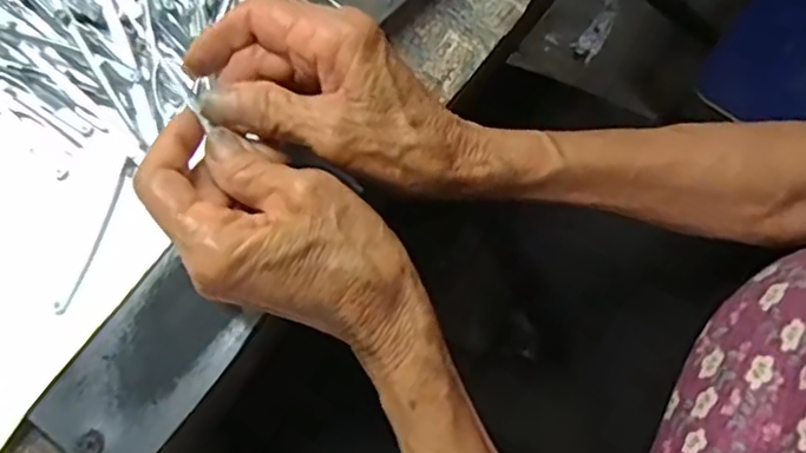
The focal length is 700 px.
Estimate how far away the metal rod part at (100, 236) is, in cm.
32.7
